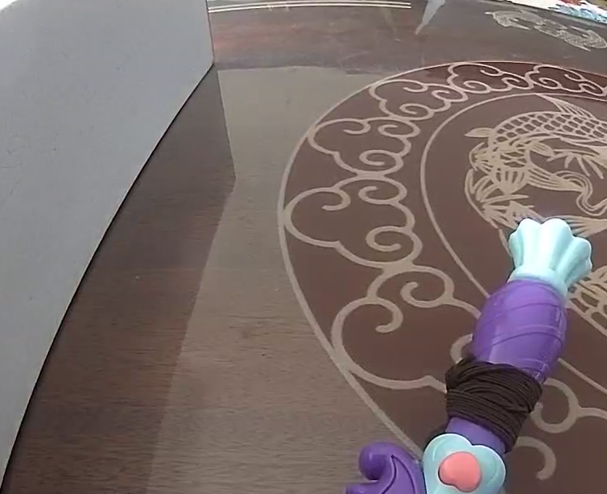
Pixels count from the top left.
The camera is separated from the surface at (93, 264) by 176 mm.
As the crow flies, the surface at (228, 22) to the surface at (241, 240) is 287 mm.
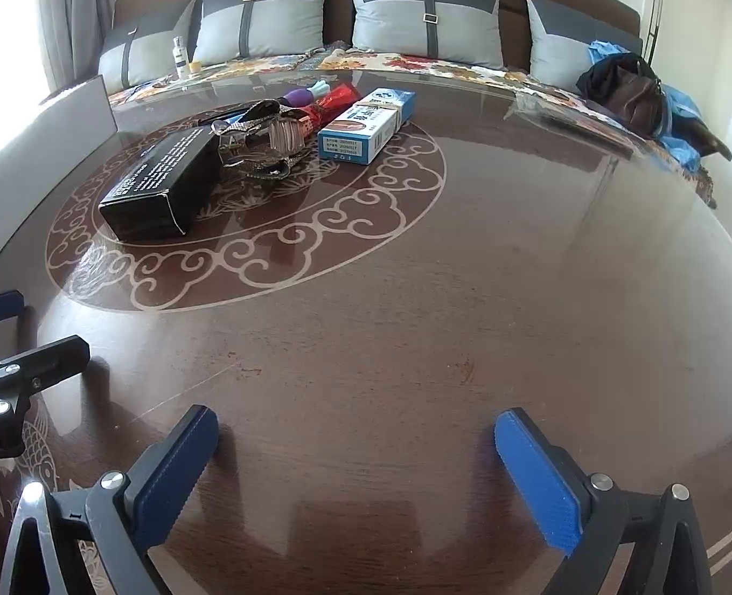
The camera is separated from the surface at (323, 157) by 231 mm.
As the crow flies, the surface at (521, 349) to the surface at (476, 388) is 30 mm.
